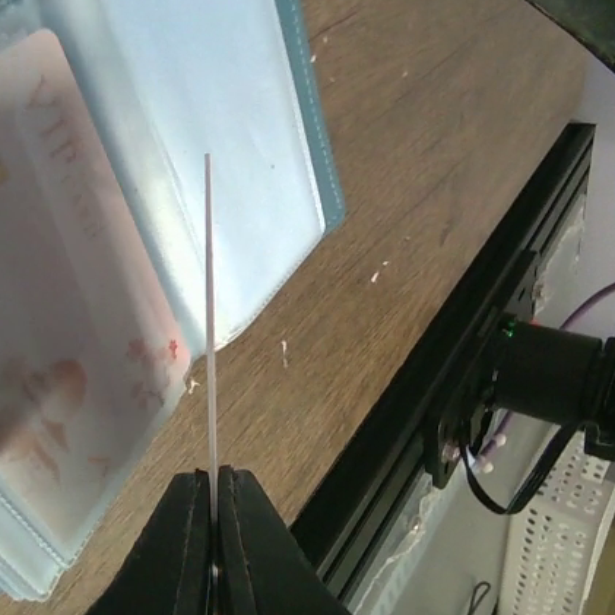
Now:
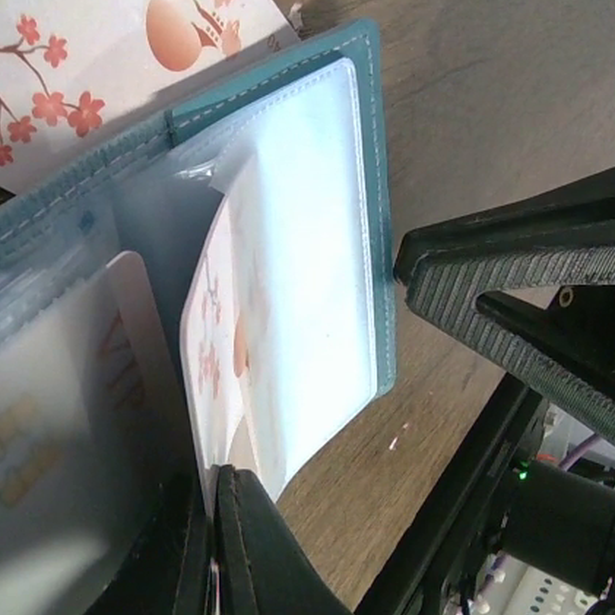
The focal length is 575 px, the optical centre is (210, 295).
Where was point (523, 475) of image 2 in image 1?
[510, 333]
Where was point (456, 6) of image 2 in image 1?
out of view
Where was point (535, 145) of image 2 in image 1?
[489, 11]
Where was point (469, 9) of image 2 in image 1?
out of view
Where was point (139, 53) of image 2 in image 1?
out of view
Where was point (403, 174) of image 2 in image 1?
[352, 18]
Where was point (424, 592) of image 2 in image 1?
[424, 435]
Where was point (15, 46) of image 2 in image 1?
out of view
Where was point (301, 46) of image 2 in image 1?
out of view
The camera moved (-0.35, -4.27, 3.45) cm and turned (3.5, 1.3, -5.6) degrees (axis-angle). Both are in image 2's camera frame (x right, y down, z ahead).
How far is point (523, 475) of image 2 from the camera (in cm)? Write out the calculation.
Same point in image 1: (510, 333)
Lens distortion: small
Without the rotation = (510, 333) rotated by (-3.5, -1.3, 5.6) degrees = (489, 396)
Shift in y = 396 - 475 = -79 px
Pixels from centre = 396 - 295 = 101 px
Depth = (focal length * move down - pixels from centre * move ahead) / shift = (575 * (-4.27) - 101 * 3.45) / (-79) = (-2455.25 - 348.45) / (-79) = -2803.7 / (-79) = 35.5 cm
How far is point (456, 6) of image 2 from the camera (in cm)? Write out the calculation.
Same point in image 1: out of view, so can't triangulate
Estimated depth: about 16.7 cm
